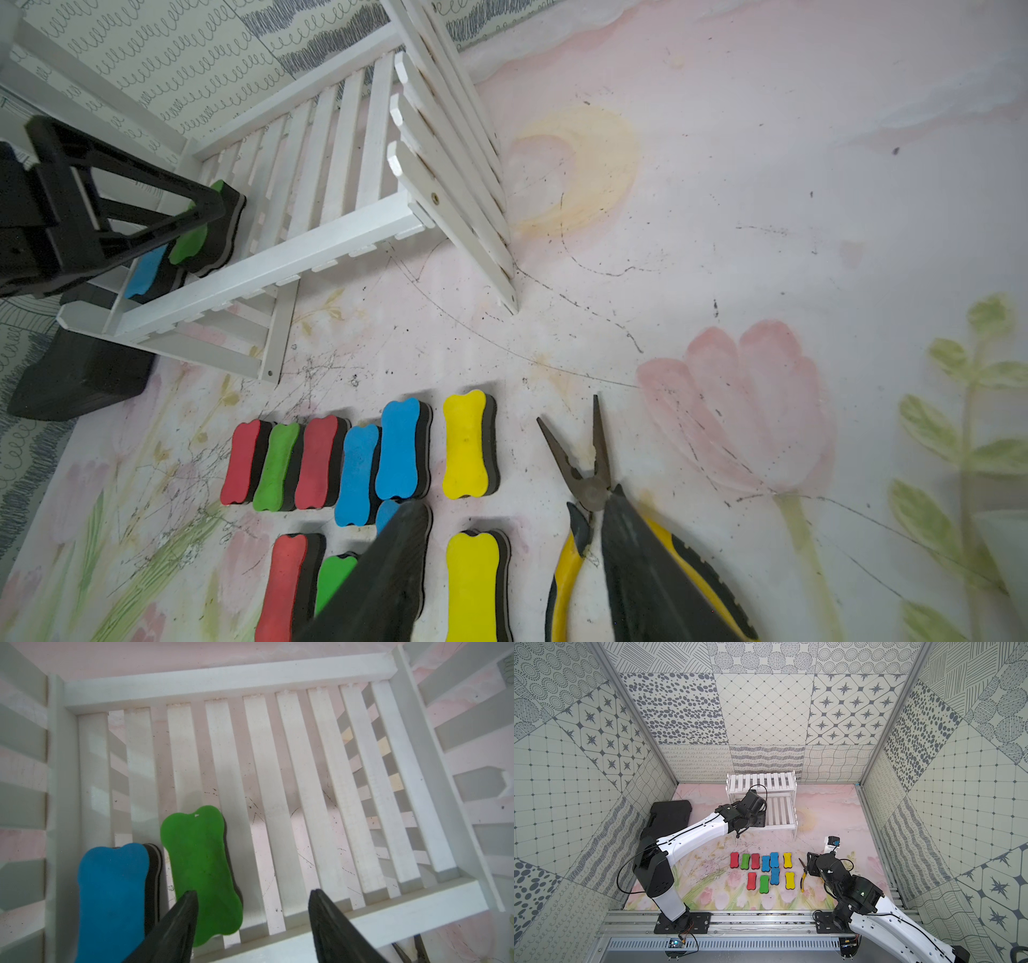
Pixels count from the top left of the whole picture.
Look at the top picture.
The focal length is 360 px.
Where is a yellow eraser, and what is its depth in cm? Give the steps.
Location: (473, 584)
Edge pixels: (449, 586), (507, 586)
Apparent size = 507 − 449 = 58 px
True size ≈ 3.8 cm
Distance from the camera = focal length × true size ÷ apparent size = 360 × 3.8 ÷ 58 = 23.6 cm
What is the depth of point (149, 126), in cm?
33.9
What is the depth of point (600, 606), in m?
0.215
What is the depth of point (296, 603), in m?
0.273
